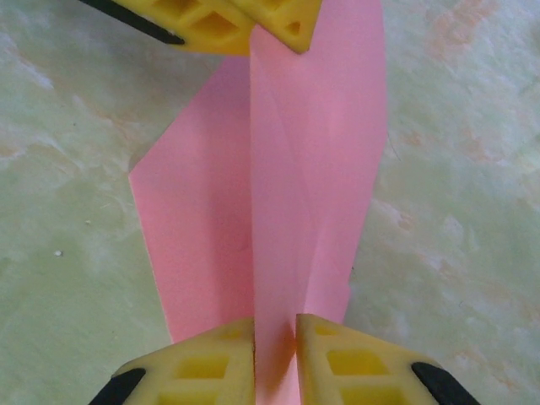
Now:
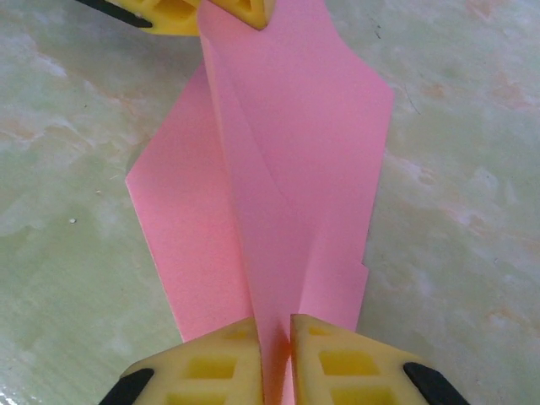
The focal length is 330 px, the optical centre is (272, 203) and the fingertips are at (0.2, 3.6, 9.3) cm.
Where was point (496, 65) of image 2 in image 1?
[462, 118]
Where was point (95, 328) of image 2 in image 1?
[83, 375]
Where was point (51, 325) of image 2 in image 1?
[32, 372]
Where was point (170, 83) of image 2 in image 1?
[166, 108]
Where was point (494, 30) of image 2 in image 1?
[460, 86]
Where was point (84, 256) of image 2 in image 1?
[71, 294]
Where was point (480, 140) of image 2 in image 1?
[449, 189]
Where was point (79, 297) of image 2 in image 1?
[65, 340]
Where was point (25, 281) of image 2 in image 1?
[2, 322]
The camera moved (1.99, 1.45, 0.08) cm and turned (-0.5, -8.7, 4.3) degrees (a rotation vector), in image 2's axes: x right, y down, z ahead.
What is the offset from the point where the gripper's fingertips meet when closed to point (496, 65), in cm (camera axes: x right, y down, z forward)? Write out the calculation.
Same point in image 1: (462, 118)
Lens distortion: small
Corrected for the turn = (462, 118) rotated by (0.5, 8.7, -4.3) degrees = (528, 88)
Disparity in x = 528 − 496 = 32 px
Pixels from centre = 528 − 272 = 256 px
Depth = (focal length × move right − pixels from centre × move ahead) ÷ disparity = (330 × 1.99 − 256 × 0.08) ÷ 32 = (656.7 − 20.48) ÷ 32 = 636.22 ÷ 32 = 19.9 cm
Right of the camera ≈ 13.7 cm
Down from the camera ≈ -8.4 cm
Offset = (right, down, depth) − fingertips = (13.7, -8.4, 19.9) − (0.2, 3.6, 9.3) = (13.5, -12.0, 10.6) cm
Between the fingers? no
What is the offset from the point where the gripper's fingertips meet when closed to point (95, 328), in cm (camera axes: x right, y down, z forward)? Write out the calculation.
Same point in image 1: (83, 375)
Lens distortion: small
Corrected for the turn = (83, 375) rotated by (0.5, 8.7, -4.3) degrees = (157, 371)
Disparity in x = 157 − 95 = 62 px
Pixels from centre = 157 − 272 = -115 px
Depth = (focal length × move right − pixels from centre × move ahead) ÷ disparity = (330 × 1.99 − (-115) × 0.08) ÷ 62 = (656.7 − (-9.2)) ÷ 62 = 665.9 ÷ 62 = 10.7 cm
Right of the camera = (x − centre x) × depth ÷ focal length = (95 − 272) × 10.7 ÷ 330 = -5.7 cm
Down from the camera = (y − centre y) × depth ÷ focal length = (328 − 203) × 10.7 ÷ 330 = 4.1 cm
Offset = (right, down, depth) − fingertips = (-5.7, 4.1, 10.7) − (0.2, 3.6, 9.3) = (-5.9, 0.5, 1.4) cm
Between the fingers? no
